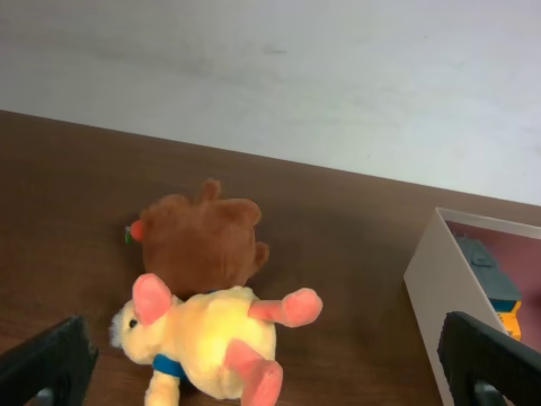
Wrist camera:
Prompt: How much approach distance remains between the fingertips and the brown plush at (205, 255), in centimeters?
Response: Approximately 17.1 cm.

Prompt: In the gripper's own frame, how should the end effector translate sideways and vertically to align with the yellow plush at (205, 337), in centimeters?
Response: 3.8 cm to the left and 9.7 cm down.

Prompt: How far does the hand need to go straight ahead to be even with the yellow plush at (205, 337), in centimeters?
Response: Approximately 9.1 cm.

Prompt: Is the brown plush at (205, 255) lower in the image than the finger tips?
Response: No.

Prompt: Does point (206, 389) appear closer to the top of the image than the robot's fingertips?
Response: No.

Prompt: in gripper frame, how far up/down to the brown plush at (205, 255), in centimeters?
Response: 9.2 cm down.

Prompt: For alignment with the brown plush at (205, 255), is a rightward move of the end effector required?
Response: No.

